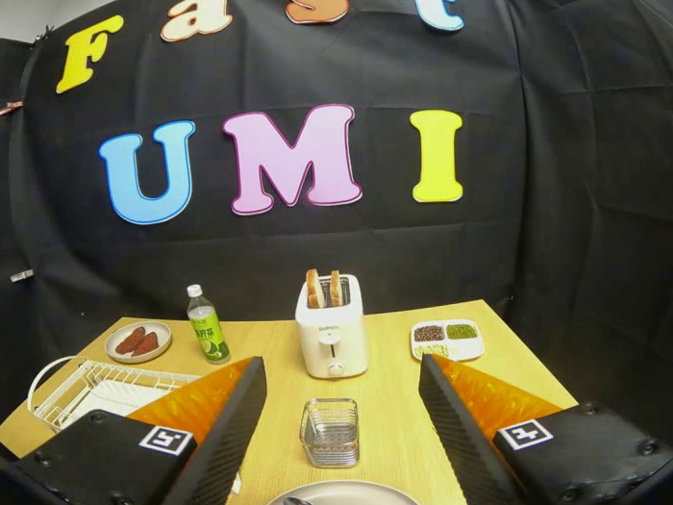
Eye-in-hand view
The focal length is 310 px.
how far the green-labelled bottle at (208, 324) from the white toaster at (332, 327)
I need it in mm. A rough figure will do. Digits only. 271
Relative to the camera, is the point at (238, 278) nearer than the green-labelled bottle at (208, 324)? No
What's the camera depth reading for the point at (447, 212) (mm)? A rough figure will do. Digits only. 865
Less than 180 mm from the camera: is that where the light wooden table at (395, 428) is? No
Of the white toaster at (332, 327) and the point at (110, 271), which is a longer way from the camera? point at (110, 271)
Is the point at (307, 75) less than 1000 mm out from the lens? Yes
